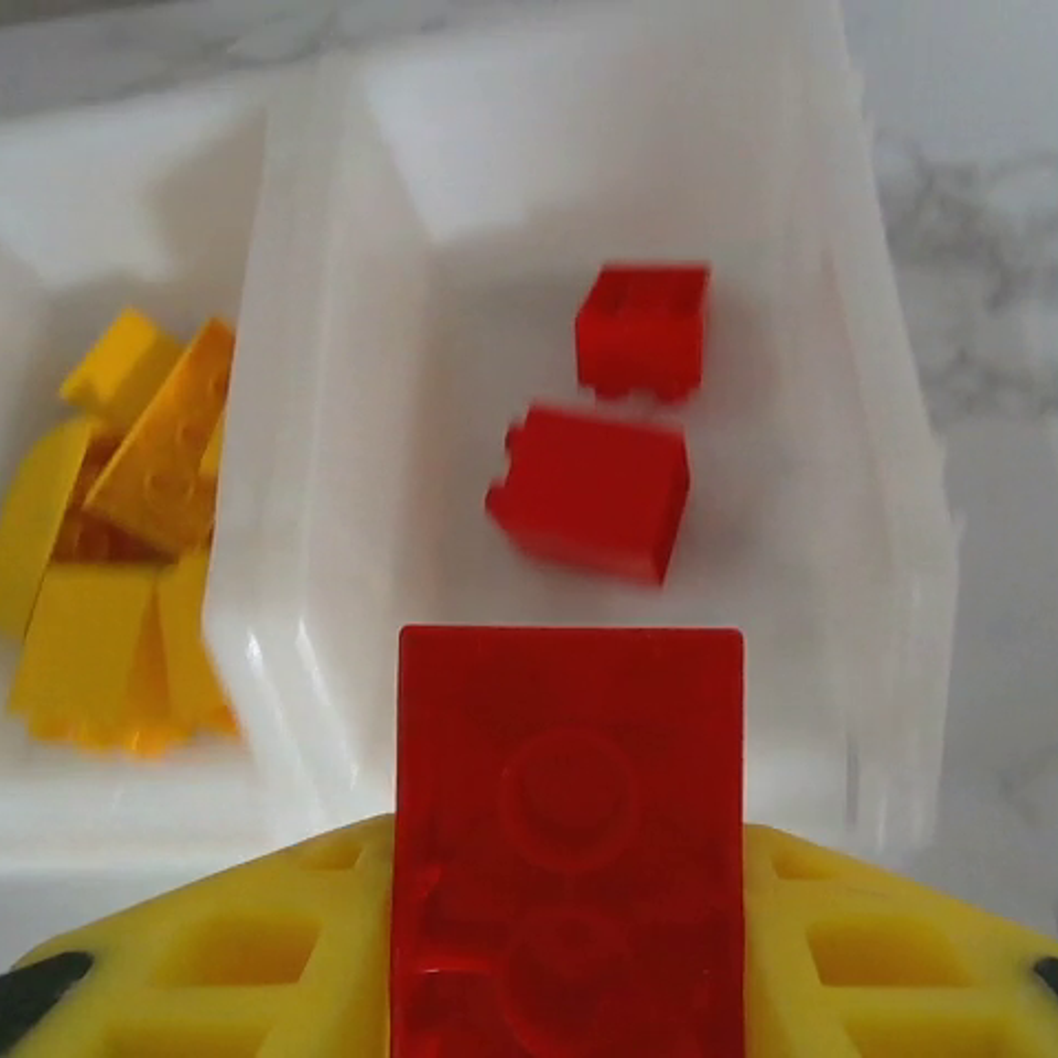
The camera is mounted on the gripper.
Suppose the robot spins its wrist half a turn around the camera's viewing axis. Would the red lego near (569, 880) then appear right or left of the yellow lego near (197, 695)? Return JSON. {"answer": "left"}
Scanning the image like a line of English text, which would you come to first, the red lego near (569, 880) or the yellow lego near (197, 695)? Return JSON. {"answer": "the yellow lego"}
If this photo were rotated 180 degrees, which would then sit nearer the bottom edge, the red lego near (569, 880) or the yellow brick near (117, 375)? Return JSON. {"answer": "the yellow brick"}
Scanning this photo from bottom to top, which of the red lego near (569, 880) or the yellow brick near (117, 375) do you reach last? Return JSON. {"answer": "the yellow brick"}
